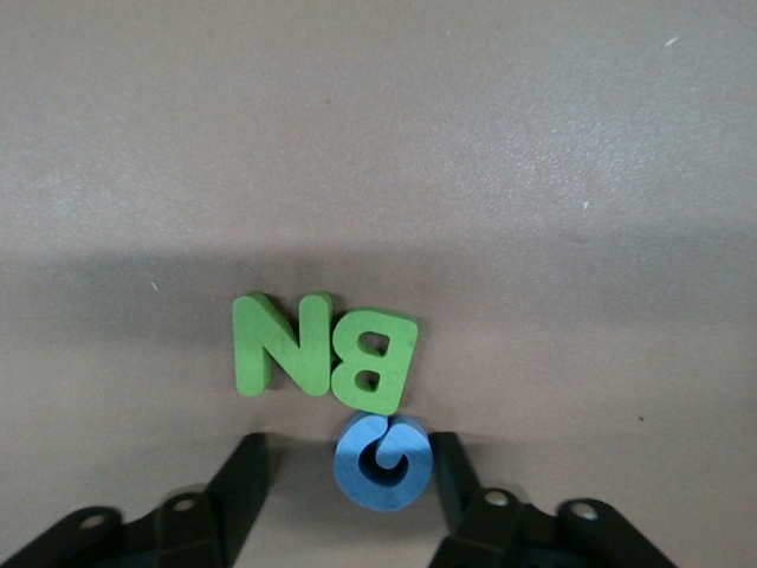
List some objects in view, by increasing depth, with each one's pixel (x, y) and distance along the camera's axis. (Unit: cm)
1. green foam letter N: [261, 334], 13.9 cm
2. green foam letter B: [392, 366], 13.9 cm
3. blue foam letter G: [382, 463], 14.3 cm

